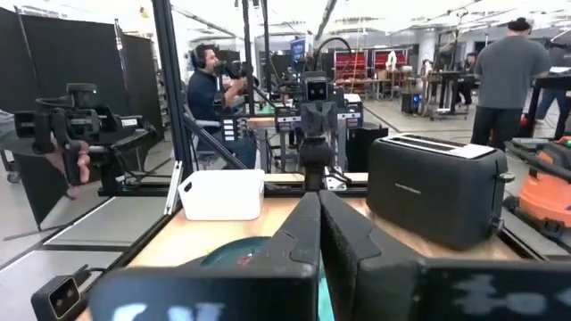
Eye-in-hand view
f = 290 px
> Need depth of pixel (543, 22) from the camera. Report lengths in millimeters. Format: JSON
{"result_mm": 4390}
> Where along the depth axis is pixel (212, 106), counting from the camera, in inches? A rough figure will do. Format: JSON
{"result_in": 97}
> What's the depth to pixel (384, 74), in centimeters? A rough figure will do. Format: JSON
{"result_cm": 554}
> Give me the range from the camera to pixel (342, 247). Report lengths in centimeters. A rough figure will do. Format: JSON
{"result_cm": 7}
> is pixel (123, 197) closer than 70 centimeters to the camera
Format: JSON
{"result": false}
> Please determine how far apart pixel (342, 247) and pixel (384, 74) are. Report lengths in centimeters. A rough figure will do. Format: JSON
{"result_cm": 602}
